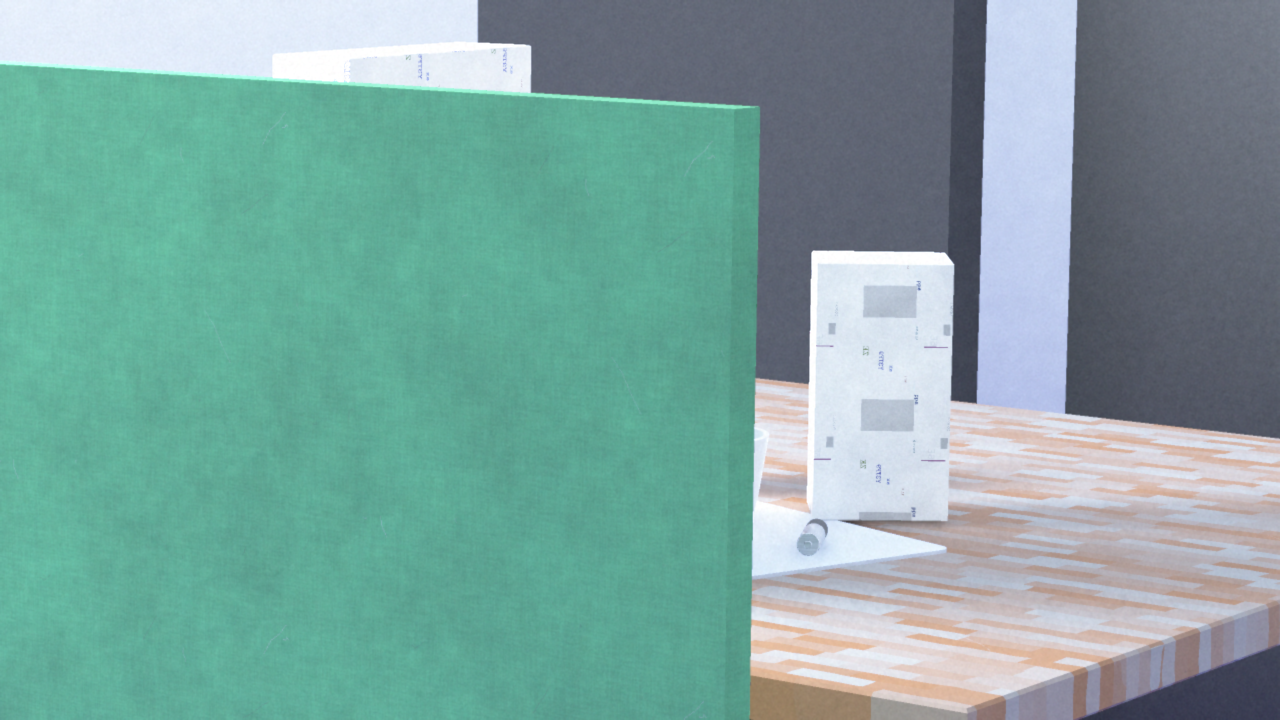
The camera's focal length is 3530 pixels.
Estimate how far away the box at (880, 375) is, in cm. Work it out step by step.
Actual span ≈ 17.3 cm
Opposite edges: (878, 520), (883, 252)
Span in the image = sqrt((883 - 878)^2 + (520 - 252)^2) = 268 px
Distance from the camera = focal length * actual span / span in the image = 3530 * 17.3 / 268 = 227.9 cm
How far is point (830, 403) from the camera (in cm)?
227.3
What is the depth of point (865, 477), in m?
2.279
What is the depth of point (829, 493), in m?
2.281
